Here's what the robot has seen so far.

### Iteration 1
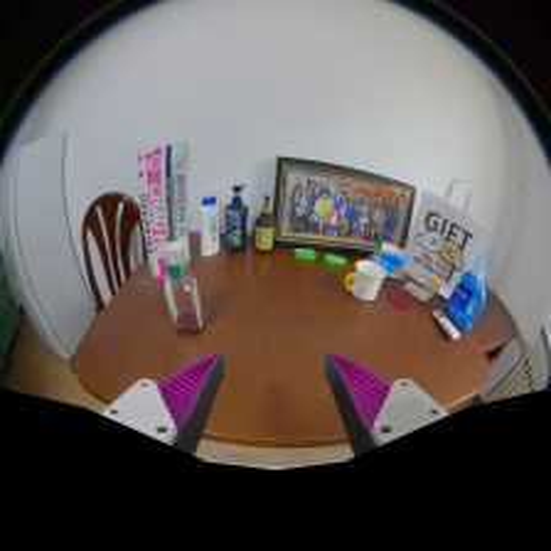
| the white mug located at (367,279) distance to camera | 51 centimetres. |
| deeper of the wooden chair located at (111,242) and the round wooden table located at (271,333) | The wooden chair. |
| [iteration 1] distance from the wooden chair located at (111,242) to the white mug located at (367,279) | 87 centimetres. |

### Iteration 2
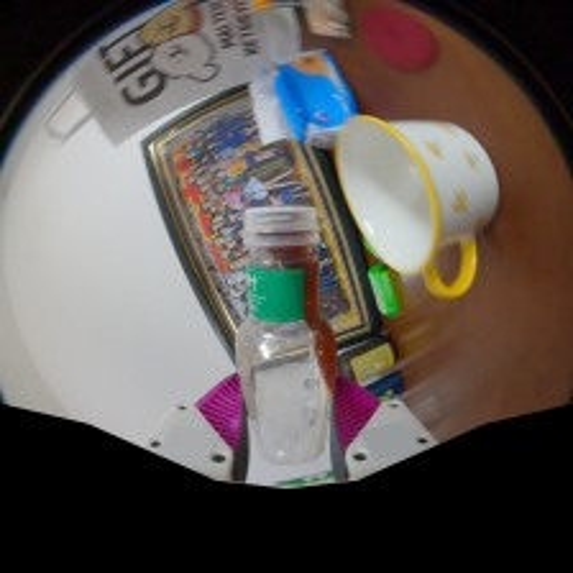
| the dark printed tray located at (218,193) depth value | 32 centimetres. |
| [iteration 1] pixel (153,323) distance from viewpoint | 42 centimetres. |
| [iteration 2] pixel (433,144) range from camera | 6 centimetres. |
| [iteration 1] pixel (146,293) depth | 50 centimetres. |
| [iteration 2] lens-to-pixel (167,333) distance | 45 centimetres. |
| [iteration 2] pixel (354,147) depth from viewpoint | 10 centimetres. |
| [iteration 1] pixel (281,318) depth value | 48 centimetres. |
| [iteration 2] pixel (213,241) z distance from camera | 34 centimetres. |
